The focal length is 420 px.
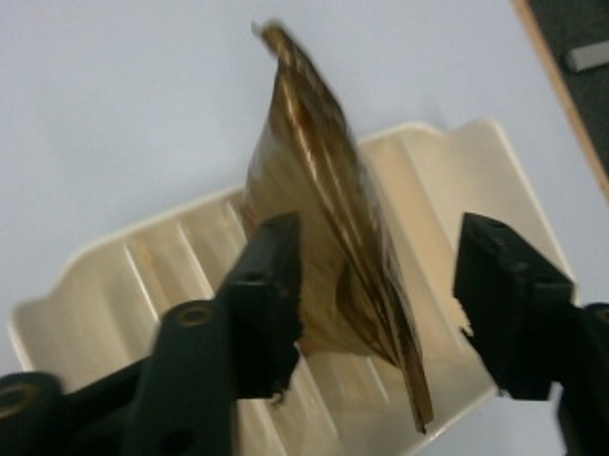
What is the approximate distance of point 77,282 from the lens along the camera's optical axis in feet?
0.69

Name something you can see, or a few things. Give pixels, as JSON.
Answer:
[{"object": "packet", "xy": [326, 208]}]

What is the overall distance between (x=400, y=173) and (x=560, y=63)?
1.30m

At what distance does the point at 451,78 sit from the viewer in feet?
1.07

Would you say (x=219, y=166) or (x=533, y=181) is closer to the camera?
(x=219, y=166)

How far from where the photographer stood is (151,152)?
0.26m

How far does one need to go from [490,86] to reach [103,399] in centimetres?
35.6

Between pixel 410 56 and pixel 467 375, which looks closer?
pixel 467 375

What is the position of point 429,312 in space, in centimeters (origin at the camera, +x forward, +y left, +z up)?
(22.3, -6.9, -4.7)

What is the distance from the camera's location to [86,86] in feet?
0.85

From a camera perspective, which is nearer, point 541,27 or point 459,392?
point 459,392

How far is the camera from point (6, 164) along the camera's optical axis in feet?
0.80

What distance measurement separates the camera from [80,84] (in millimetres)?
259

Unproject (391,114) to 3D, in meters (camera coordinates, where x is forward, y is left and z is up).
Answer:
(0.306, -0.065, 0.085)

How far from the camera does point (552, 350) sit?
7.2cm

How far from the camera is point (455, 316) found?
0.733 ft

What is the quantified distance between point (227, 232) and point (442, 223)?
0.419 ft

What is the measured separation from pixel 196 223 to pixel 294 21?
0.17 meters
